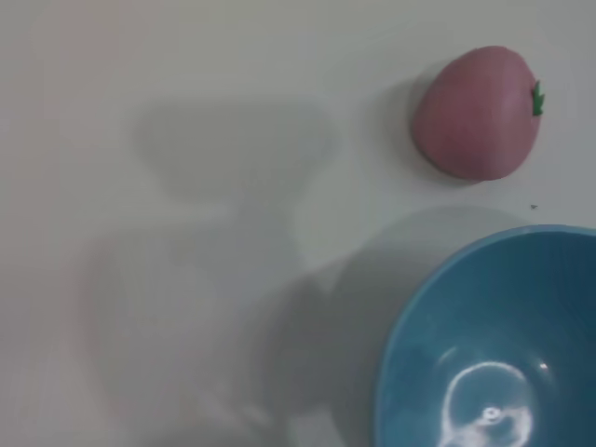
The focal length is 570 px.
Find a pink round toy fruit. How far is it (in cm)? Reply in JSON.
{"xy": [477, 113], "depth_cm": 25.9}
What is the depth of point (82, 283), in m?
0.270
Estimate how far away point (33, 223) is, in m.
0.276
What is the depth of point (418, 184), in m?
0.297
